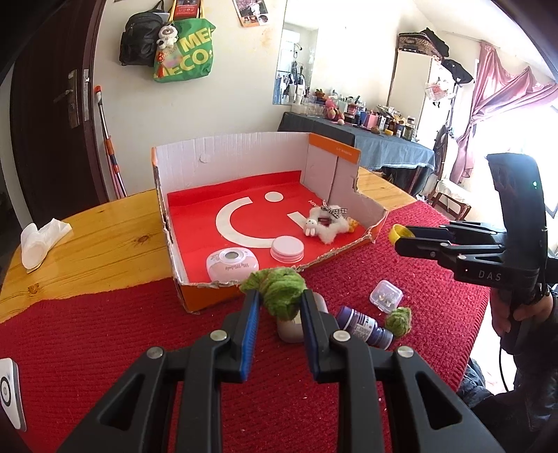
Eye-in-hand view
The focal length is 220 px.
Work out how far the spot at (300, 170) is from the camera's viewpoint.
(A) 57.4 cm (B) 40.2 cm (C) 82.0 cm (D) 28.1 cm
(B)
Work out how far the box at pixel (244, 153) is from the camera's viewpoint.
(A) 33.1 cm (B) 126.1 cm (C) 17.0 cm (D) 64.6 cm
(A)
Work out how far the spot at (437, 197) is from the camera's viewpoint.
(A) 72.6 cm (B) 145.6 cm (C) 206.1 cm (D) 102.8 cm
(C)
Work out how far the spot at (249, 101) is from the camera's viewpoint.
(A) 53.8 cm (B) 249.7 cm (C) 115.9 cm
(C)
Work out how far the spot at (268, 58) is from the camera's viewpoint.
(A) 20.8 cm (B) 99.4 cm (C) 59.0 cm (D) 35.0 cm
(B)
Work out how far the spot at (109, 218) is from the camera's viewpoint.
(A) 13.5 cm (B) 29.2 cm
(B)
